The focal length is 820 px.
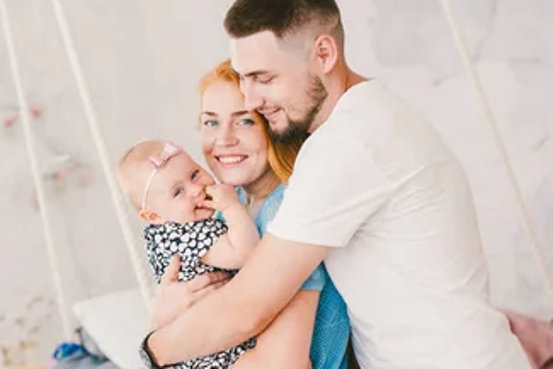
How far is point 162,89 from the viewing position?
187 inches

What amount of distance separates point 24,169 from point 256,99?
2.72 metres

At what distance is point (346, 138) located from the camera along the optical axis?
4.10 feet

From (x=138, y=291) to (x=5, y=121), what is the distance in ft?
3.42

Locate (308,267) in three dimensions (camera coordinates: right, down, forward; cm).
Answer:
(5, 13, 123)

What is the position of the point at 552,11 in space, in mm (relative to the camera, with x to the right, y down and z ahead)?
(1207, -760, 3753)

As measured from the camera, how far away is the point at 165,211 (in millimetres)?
1511

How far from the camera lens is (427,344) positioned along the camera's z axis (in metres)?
1.31

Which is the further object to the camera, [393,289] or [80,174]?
[80,174]

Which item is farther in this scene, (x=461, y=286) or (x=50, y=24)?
(x=50, y=24)

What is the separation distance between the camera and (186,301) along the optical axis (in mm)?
1358

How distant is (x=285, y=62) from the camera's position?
1.37 metres

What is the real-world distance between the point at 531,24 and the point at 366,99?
276 centimetres

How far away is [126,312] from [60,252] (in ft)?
2.78

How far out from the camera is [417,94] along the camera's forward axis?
403cm

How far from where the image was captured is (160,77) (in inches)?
187

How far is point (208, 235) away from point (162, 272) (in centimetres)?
13

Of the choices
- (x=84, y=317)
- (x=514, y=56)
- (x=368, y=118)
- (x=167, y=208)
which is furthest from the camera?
(x=514, y=56)

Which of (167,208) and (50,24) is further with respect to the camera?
(50,24)

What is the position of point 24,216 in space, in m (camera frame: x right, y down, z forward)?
(-1.19, 0.15, 3.81)

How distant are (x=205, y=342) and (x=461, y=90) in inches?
116

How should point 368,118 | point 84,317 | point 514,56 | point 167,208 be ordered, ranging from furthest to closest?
point 514,56 → point 84,317 → point 167,208 → point 368,118

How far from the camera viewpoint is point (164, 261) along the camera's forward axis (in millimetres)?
1470
